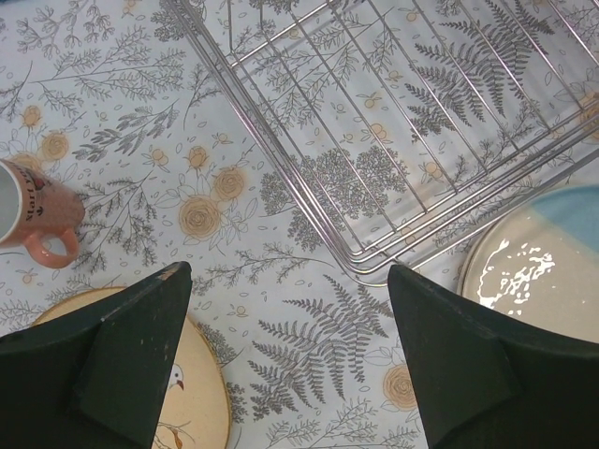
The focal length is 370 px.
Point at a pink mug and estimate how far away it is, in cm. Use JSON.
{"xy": [40, 210], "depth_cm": 27.7}
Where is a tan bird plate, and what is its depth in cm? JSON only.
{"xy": [197, 409], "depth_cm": 32.0}
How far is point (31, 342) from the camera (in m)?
0.07
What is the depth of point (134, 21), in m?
0.35
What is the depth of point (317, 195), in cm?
33.1
